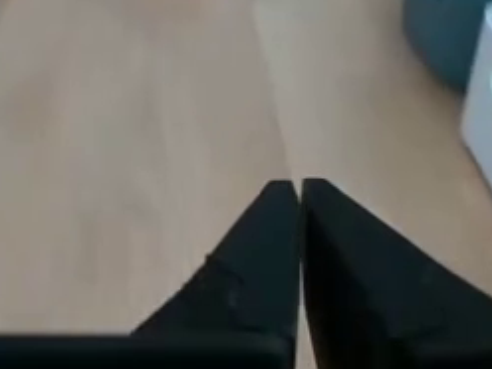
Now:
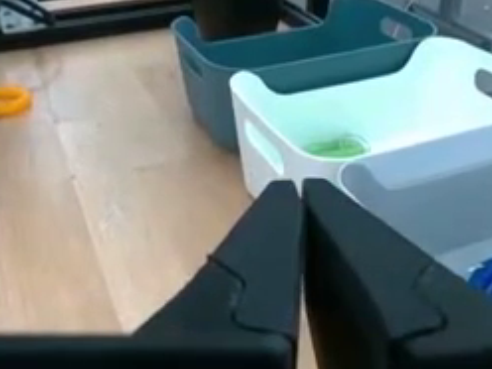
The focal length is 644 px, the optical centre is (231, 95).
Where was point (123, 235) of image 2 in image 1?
[320, 154]
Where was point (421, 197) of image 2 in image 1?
out of view
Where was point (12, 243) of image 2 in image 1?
[202, 131]
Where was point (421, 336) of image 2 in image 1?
on the gripper
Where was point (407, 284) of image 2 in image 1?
on the gripper
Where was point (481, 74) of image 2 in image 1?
out of view
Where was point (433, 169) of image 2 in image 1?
out of view
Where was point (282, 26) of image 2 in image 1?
out of view
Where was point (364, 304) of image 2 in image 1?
on the gripper
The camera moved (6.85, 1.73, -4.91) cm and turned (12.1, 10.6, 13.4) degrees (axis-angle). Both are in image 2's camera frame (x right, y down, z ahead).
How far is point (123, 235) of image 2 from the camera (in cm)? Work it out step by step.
Same point in image 1: (320, 154)
Lens distortion: small
With the camera's turn undone = (320, 154) rotated by (-12.1, -10.6, -13.4) degrees = (230, 284)
Disparity in x = 230 - 123 = 107 px
Pixels from centre = 230 - 231 = -1 px
Depth = (focal length * move right - pixels from centre * move ahead) / disparity = (644 * 6.85 - (-1) * (-4.91)) / 107 = (4411.4 - 4.91) / 107 = 4406.49 / 107 = 41.2 cm
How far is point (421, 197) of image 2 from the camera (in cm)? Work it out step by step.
Same point in image 1: out of view, so can't triangulate
Estimated depth ≈ 36.4 cm
